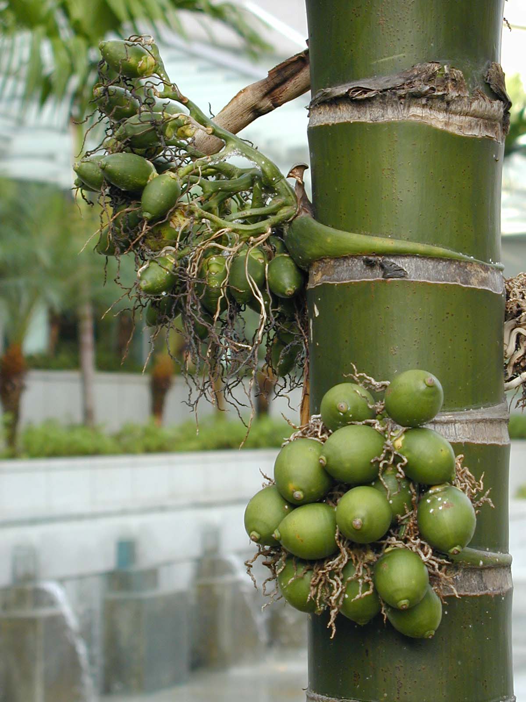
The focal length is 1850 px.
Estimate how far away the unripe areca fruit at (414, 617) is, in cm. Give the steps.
Opposite edges: (391, 625), (441, 601)
Real span ~ 4.0 cm
Span in the image = sqrt((441 - 391)**2 + (625 - 601)**2) = 55 px
Depth = focal length * real span / span in the image = 1850 * 4.0 / 55 = 134.5 cm
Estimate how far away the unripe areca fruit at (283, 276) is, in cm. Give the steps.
Opposite edges: (286, 253), (286, 298)
Real span ~ 3.5 cm
Span in the image = 298 - 253 = 45 px
Depth = focal length * real span / span in the image = 1850 * 3.5 / 45 = 143.9 cm
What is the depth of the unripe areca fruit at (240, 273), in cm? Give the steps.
Opposite edges: (245, 250), (244, 304)
Real span ~ 4.3 cm
Span in the image = sqrt((245 - 244)**2 + (304 - 250)**2) = 54 px
Depth = focal length * real span / span in the image = 1850 * 4.3 / 54 = 147.3 cm
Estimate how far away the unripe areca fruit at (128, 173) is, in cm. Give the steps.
Opposite edges: (101, 171), (156, 171)
Real span ~ 4.2 cm
Span in the image = 156 - 101 = 55 px
Depth = focal length * real span / span in the image = 1850 * 4.2 / 55 = 141.3 cm
